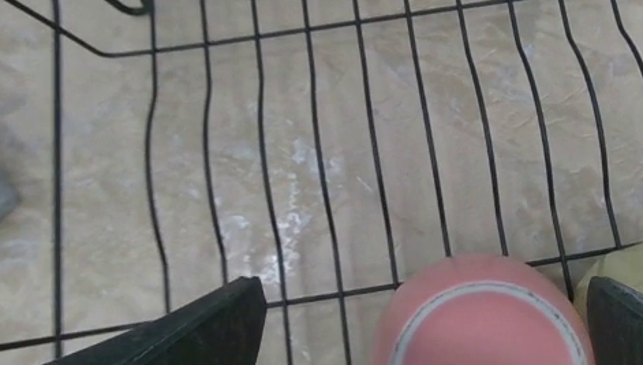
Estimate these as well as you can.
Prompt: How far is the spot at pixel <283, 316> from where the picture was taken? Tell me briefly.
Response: Close to 301 mm.

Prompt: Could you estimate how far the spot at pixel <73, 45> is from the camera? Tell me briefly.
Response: Roughly 351 mm.

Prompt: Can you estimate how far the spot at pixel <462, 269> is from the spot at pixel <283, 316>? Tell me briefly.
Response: Looks like 142 mm.

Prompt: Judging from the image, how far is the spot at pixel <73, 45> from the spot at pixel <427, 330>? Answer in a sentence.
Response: I'd say 272 mm.

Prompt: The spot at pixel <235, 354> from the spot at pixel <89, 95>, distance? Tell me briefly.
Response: Roughly 249 mm in a straight line.

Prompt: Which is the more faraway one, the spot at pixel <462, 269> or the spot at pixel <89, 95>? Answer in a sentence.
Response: The spot at pixel <89, 95> is the more distant one.

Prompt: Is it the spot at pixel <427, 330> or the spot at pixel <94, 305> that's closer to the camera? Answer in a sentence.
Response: The spot at pixel <427, 330> is closer.

